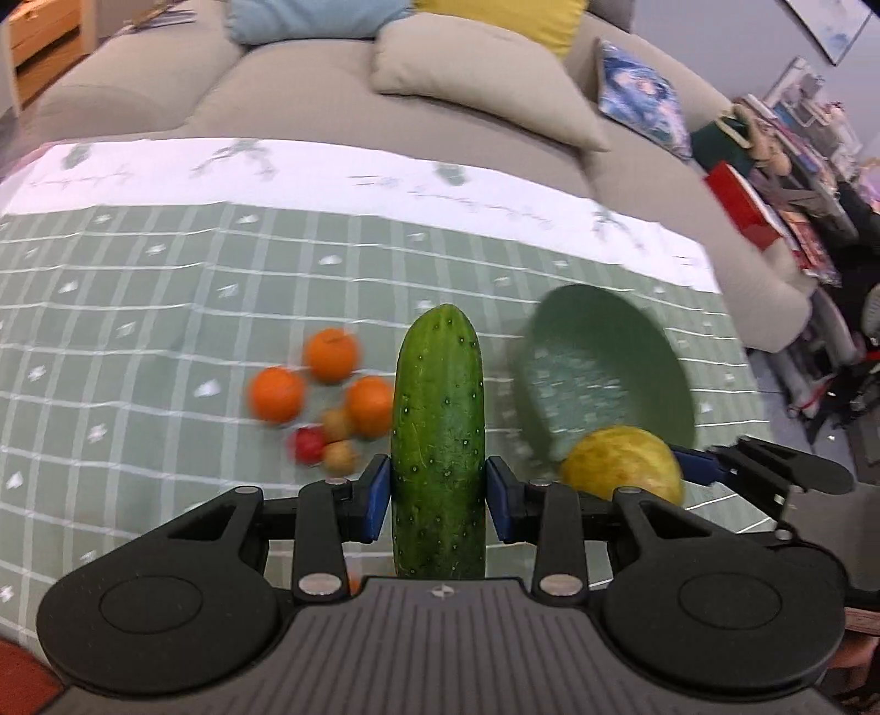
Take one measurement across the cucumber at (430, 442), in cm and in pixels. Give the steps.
Real size ≈ 3.3 cm
Endpoints: (391, 442), (484, 442)
Size in pixels = 484 - 391 = 93 px
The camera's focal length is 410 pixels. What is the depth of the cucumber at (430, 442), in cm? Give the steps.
Distance from the camera = focal length * real size / size in pixels = 410 * 3.3 / 93 = 14.5 cm
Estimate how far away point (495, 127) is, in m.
0.630
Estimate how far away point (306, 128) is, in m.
0.497
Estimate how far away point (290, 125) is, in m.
0.492
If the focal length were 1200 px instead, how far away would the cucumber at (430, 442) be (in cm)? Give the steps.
Distance from the camera = focal length * real size / size in pixels = 1200 * 3.3 / 93 = 42.6 cm
